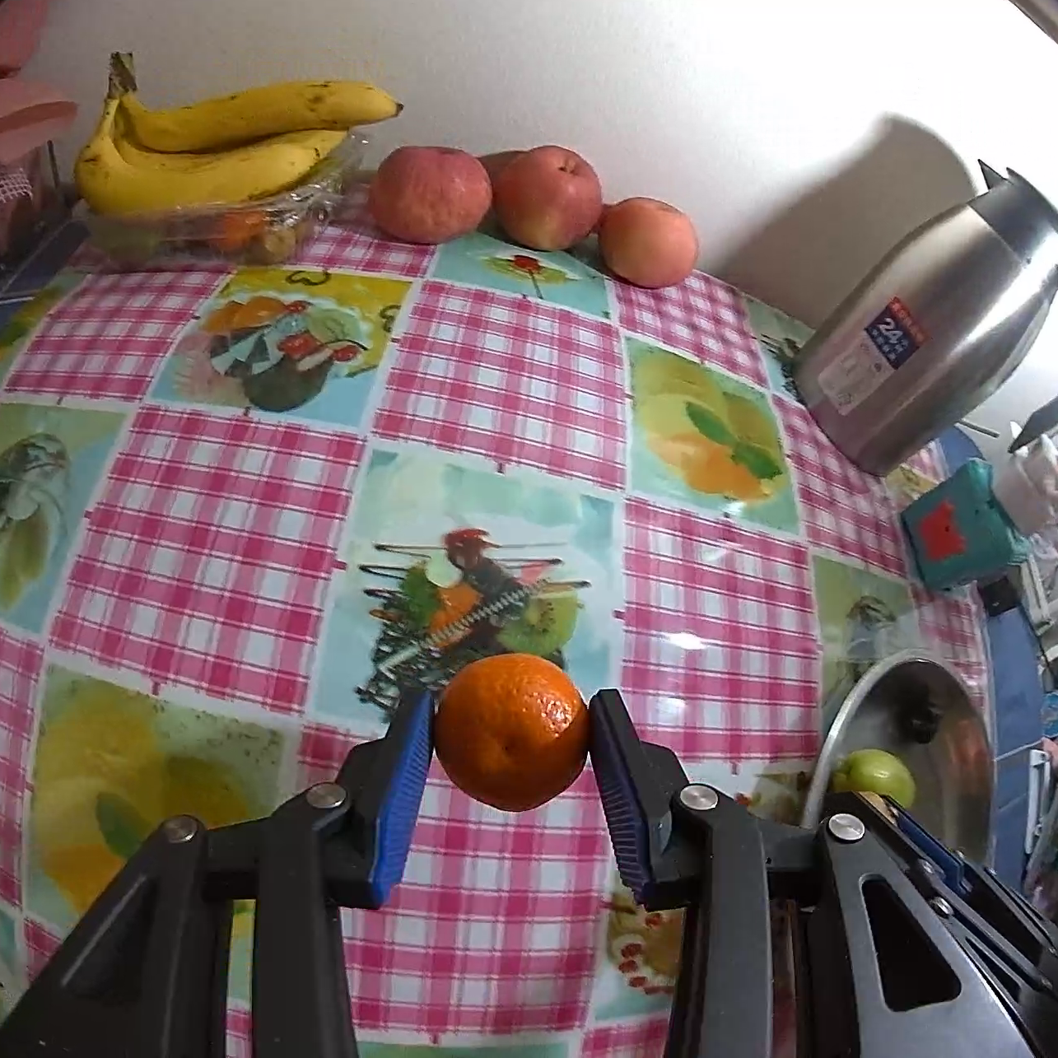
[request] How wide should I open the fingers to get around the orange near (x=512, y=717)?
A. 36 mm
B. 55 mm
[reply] A
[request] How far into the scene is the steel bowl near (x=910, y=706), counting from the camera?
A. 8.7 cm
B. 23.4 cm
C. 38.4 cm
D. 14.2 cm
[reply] B
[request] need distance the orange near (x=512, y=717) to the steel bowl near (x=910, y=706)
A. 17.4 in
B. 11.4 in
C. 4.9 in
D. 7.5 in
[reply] B
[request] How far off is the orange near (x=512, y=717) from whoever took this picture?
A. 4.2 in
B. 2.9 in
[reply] A
